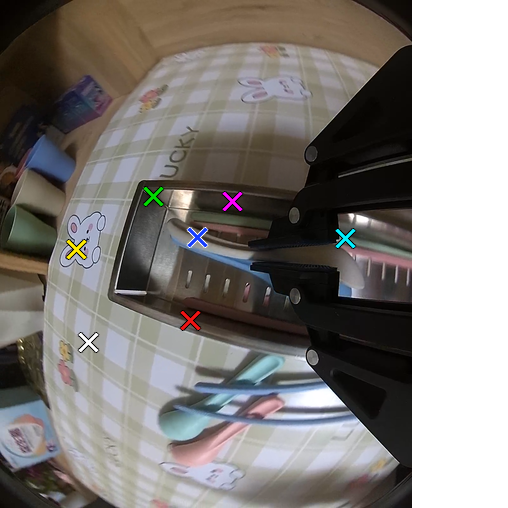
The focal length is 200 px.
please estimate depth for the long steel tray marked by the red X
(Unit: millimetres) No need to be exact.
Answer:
114 mm
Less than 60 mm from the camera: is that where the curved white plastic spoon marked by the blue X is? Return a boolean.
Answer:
false
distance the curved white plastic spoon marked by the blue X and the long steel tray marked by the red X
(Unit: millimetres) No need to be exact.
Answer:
58 mm
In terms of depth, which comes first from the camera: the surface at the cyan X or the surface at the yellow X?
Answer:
the surface at the cyan X
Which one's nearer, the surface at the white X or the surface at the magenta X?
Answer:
the surface at the magenta X
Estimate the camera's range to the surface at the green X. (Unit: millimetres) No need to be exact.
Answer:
152 mm
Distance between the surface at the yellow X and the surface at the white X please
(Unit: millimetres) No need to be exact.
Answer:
118 mm
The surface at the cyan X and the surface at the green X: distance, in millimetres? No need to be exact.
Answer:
157 mm
